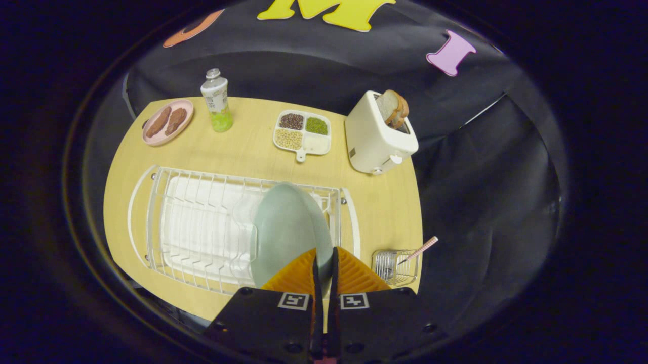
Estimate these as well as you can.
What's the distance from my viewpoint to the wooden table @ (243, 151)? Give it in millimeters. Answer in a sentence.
Measured from the camera, the wooden table @ (243, 151) is 367 millimeters away.
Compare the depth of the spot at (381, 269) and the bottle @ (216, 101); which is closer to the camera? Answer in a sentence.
Between the spot at (381, 269) and the bottle @ (216, 101), the one closer to the camera is the bottle @ (216, 101).
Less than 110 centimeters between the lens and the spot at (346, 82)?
yes
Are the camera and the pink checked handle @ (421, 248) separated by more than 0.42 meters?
no
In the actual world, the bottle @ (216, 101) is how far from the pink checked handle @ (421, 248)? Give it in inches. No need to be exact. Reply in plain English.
Straight-line distance, the bottle @ (216, 101) to the pink checked handle @ (421, 248): 23 inches.
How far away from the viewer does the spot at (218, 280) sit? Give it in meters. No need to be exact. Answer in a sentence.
The camera is separated from the spot at (218, 280) by 0.22 meters.
